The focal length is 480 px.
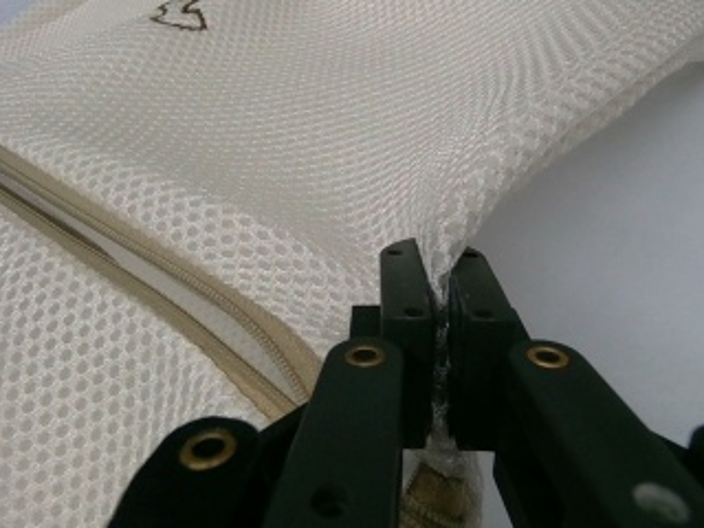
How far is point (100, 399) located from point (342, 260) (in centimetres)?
7.2

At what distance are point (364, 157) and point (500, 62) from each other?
6.4 centimetres

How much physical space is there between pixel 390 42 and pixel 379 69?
17 mm

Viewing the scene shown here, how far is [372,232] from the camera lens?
0.152m

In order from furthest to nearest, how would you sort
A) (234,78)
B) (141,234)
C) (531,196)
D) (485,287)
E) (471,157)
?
(234,78)
(531,196)
(141,234)
(471,157)
(485,287)

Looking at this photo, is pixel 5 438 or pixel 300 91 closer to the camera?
pixel 5 438

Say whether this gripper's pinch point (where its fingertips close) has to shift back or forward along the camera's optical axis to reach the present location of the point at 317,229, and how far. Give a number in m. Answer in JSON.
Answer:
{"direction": "forward", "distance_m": 0.044}

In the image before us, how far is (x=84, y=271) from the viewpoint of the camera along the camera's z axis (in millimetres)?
158

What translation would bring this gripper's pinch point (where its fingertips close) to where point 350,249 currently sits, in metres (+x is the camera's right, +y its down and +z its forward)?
(-0.017, -0.011, 0.032)

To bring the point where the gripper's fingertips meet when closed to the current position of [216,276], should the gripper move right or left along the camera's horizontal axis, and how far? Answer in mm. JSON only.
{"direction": "left", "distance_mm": 53}

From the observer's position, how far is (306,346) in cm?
10.8

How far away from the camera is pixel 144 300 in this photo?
0.468ft

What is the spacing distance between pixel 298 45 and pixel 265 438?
0.653 ft

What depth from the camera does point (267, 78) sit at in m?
0.209

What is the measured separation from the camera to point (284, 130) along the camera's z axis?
0.191 m

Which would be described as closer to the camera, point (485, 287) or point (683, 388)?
point (485, 287)

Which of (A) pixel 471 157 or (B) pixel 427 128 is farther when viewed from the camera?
(B) pixel 427 128

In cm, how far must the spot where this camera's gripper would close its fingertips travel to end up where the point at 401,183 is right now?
6.2

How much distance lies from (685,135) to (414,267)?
0.155 meters

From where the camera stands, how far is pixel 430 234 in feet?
0.337

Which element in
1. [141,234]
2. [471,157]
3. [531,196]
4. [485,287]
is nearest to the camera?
[485,287]

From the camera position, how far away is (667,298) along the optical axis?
0.144 meters

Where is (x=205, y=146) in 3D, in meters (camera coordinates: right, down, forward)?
(-0.057, -0.046, 0.191)

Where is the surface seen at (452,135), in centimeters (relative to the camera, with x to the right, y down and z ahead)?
(3.6, -4.6, 17.0)

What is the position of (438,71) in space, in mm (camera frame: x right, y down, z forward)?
(36, -79, 192)

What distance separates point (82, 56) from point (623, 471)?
259 mm

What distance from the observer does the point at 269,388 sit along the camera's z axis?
112mm
